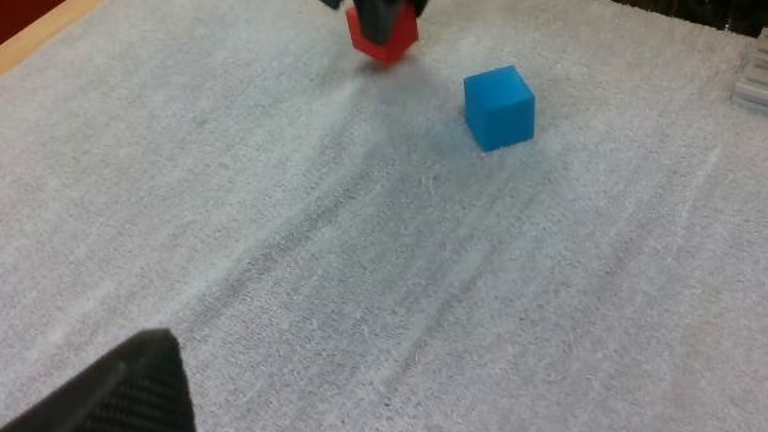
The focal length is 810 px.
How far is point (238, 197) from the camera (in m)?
0.572
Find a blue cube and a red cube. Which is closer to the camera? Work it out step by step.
Blue cube: pixel (501, 108), depth ≈ 56.5 cm
Red cube: pixel (404, 28), depth ≈ 63.1 cm
Comparison: 56.5 < 63.1
Closer: blue cube
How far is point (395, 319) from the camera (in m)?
0.494
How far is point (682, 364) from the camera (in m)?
0.462
